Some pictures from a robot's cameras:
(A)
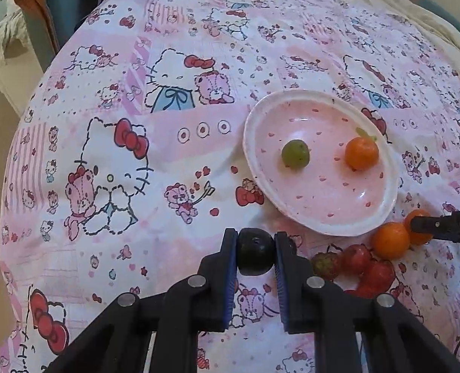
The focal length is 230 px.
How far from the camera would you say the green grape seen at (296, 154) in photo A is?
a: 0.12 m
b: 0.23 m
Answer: b
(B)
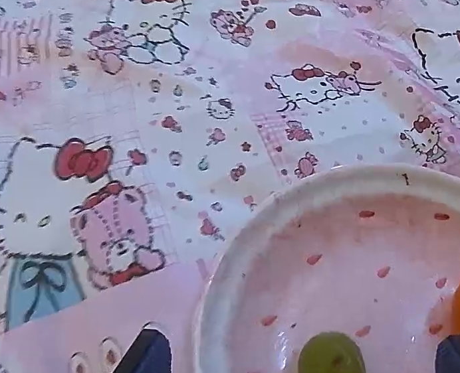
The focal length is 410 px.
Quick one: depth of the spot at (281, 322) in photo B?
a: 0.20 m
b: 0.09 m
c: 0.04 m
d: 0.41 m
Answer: a
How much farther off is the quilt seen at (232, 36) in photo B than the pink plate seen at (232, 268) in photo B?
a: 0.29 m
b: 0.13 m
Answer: b
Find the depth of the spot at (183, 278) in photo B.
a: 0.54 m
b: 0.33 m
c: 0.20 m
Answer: c
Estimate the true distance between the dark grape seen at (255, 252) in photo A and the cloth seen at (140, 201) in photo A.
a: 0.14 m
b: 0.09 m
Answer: a
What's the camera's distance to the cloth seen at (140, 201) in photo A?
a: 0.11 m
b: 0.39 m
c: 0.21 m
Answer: c
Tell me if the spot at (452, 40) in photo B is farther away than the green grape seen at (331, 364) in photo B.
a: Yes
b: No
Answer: a
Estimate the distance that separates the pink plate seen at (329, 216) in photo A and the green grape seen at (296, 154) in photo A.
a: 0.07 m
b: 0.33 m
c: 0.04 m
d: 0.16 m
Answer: a
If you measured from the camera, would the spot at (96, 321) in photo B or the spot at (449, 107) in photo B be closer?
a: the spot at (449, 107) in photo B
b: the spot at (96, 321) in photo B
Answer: b
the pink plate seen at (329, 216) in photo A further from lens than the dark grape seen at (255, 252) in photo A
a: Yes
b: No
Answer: a
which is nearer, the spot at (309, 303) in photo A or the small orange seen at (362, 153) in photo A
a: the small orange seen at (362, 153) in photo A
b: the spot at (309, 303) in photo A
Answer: b
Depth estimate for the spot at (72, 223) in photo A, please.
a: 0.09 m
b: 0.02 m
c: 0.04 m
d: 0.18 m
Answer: d
